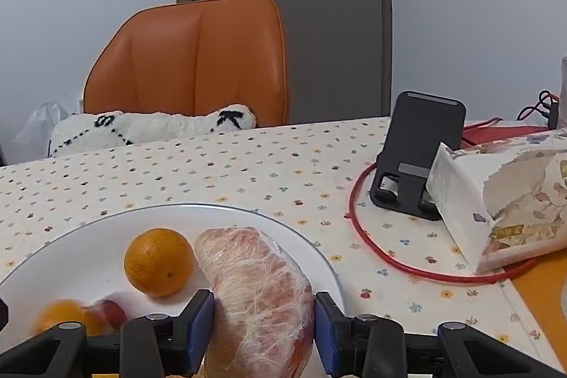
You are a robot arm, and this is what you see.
Operator: Does the small orange fruit seen at (159, 259) measure wider than 0.1m across? (Y/N)
Robot: N
Operator: Estimate depth: the small orange fruit seen at (159, 259). In meters, please.
Robot: 0.228
